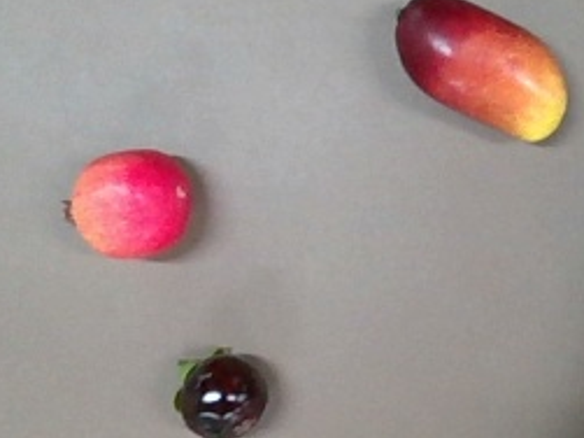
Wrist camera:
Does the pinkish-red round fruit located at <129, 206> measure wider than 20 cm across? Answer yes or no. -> no
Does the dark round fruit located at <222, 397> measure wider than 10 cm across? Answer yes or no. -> no
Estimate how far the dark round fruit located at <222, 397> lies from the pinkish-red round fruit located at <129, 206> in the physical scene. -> 14.1 cm
